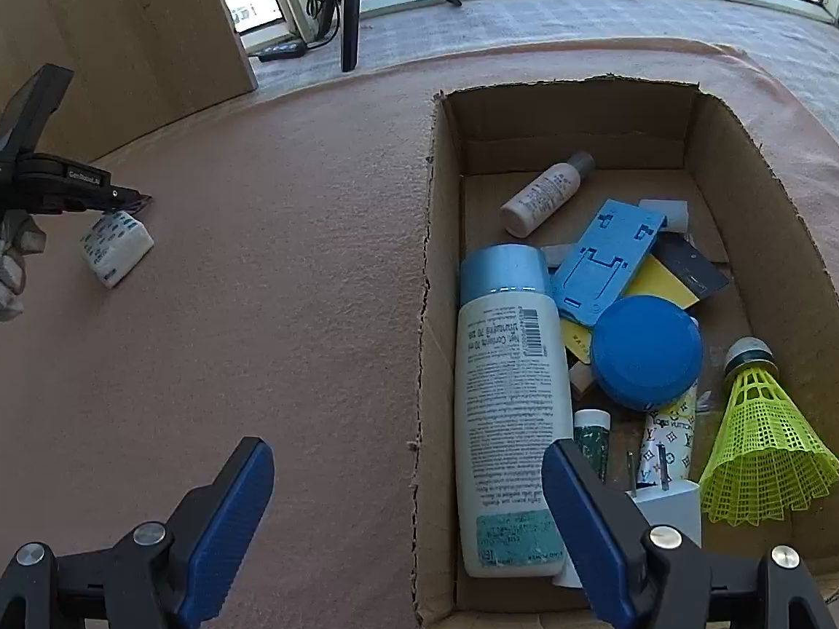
In the camera's view, should the gripper head left or right to get from the blue lid at column 647, row 351 to the tissue pack at column 115, row 251? -> left
Suppose a straight sweep across the picture passes the blue lid at column 647, row 351 and then the tissue pack at column 115, row 251. Does it end on the right or left side? -> left
With depth measured from the camera, does `depth(the yellow shuttlecock at column 764, row 440) > depth(the tissue pack at column 115, row 251)` hold? -> no
If a sonar at the camera pinged, whose echo would come back last, the tissue pack at column 115, row 251 or the yellow shuttlecock at column 764, row 440? -> the tissue pack
